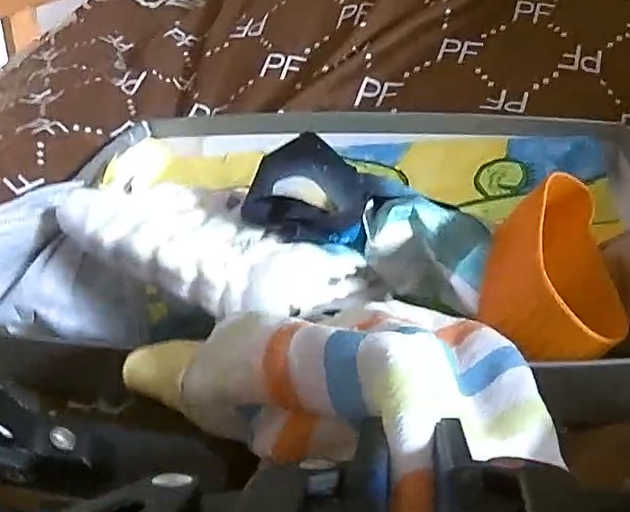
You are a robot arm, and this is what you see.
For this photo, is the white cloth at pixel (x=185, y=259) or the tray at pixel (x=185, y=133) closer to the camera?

the white cloth

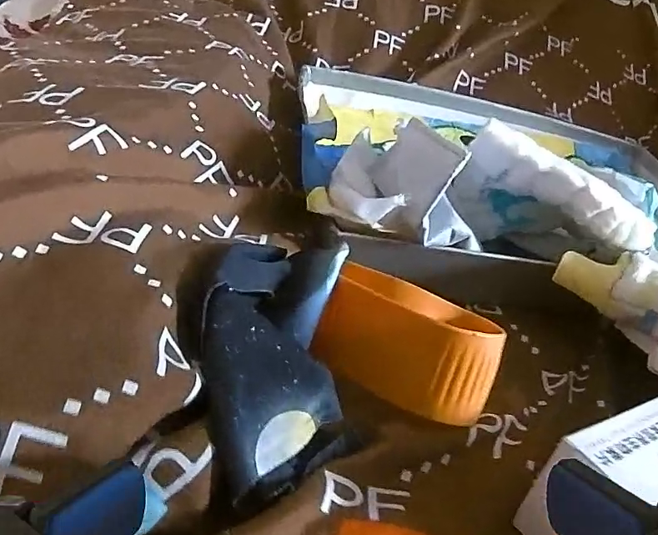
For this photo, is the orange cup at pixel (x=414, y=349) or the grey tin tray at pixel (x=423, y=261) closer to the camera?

the orange cup

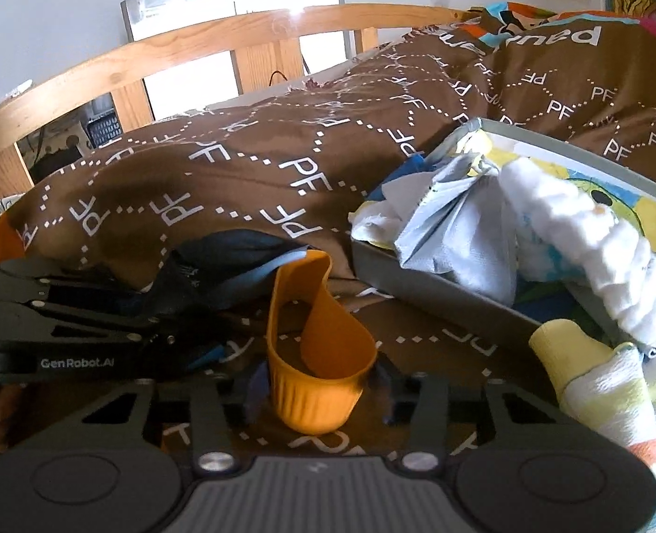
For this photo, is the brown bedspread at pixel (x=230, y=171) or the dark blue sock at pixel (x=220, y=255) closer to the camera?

the dark blue sock

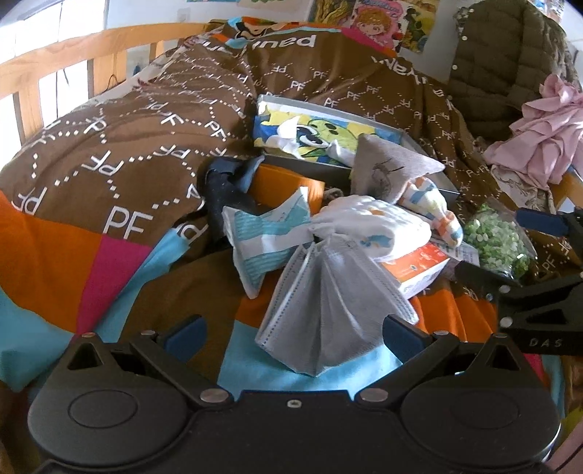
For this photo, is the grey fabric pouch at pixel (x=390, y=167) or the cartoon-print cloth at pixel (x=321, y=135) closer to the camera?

the grey fabric pouch

